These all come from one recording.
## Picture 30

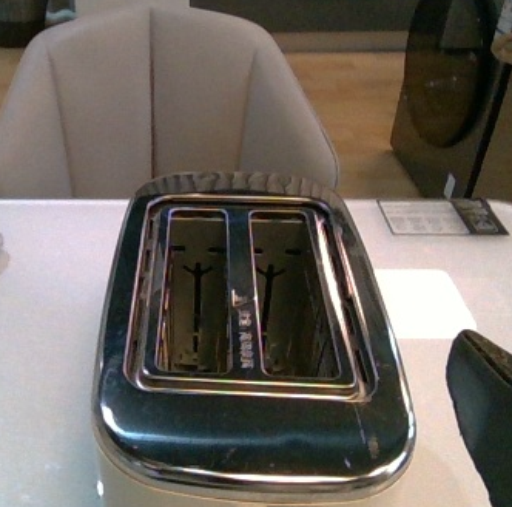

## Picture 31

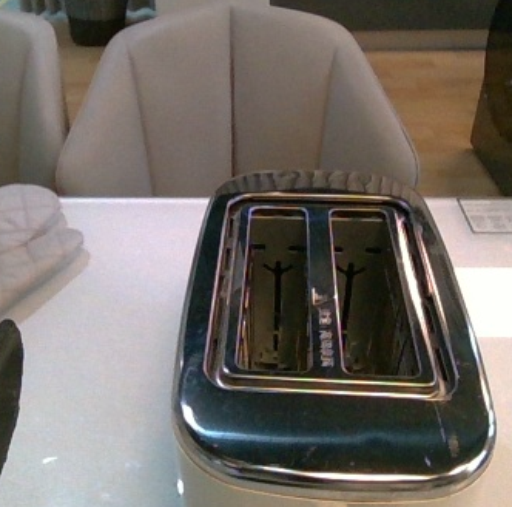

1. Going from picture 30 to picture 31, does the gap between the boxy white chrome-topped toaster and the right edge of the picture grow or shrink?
shrink
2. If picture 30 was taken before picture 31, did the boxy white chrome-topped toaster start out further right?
no
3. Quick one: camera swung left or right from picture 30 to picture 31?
left
